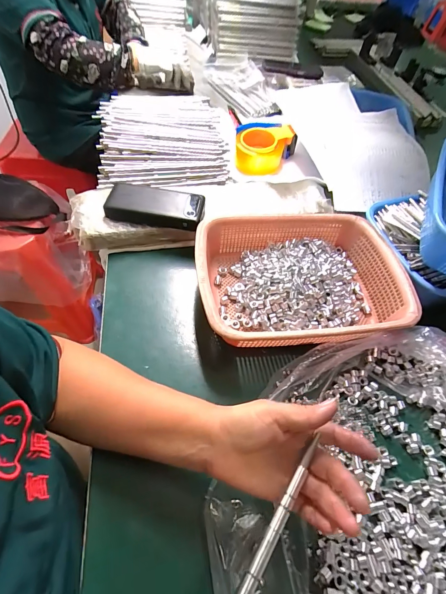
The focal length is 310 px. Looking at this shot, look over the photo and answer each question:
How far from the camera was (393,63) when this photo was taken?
1.015 m

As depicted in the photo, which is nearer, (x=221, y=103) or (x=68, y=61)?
(x=68, y=61)

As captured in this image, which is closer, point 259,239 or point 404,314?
point 404,314

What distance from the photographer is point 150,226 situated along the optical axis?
499 mm

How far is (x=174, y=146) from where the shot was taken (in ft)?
1.948

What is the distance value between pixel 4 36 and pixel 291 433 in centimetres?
100.9

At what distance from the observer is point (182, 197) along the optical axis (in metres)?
0.509

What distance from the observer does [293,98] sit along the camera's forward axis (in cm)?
78.7

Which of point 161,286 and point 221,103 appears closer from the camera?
point 161,286

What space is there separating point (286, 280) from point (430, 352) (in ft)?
0.727

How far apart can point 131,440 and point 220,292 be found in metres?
0.240

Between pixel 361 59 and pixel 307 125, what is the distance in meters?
0.528

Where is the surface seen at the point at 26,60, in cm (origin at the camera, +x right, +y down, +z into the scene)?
(-46.9, -56.7, 73.8)

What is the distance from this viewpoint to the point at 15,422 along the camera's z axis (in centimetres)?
20.6

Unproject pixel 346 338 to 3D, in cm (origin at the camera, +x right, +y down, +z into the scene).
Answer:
(16.7, 5.7, 41.9)

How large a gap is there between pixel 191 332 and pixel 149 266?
13.9 centimetres

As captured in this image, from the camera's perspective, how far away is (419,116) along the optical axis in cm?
81.1

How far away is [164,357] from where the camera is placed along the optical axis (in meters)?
0.414

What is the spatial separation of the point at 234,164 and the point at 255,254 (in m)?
0.244

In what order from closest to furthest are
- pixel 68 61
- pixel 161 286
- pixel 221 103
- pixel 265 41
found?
1. pixel 161 286
2. pixel 68 61
3. pixel 221 103
4. pixel 265 41

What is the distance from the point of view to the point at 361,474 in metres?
0.350

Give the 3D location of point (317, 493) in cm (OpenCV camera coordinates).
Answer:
(8.2, 17.1, 26.9)

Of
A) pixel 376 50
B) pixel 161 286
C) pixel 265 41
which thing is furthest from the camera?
pixel 376 50
